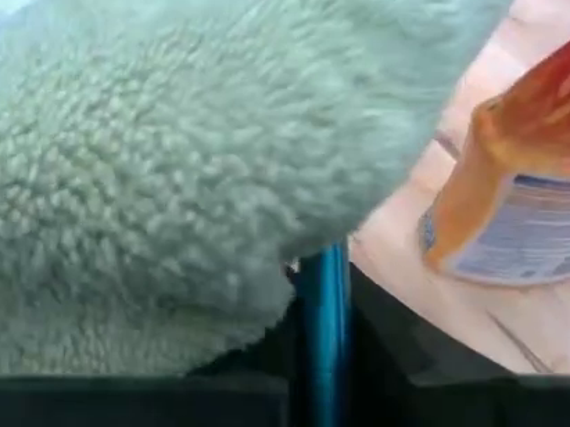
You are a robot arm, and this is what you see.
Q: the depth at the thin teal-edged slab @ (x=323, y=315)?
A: 82 millimeters.
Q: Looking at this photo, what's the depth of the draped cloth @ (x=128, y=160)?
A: 66 millimeters.
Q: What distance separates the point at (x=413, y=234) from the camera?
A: 367 millimeters.
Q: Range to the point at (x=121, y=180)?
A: 65 millimeters.
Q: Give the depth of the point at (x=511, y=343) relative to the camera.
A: 318 millimeters.
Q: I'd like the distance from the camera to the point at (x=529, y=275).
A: 316 millimeters.
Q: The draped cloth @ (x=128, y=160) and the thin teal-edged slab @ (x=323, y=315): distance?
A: 43 millimeters.
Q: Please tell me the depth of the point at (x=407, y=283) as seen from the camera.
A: 346 millimeters.
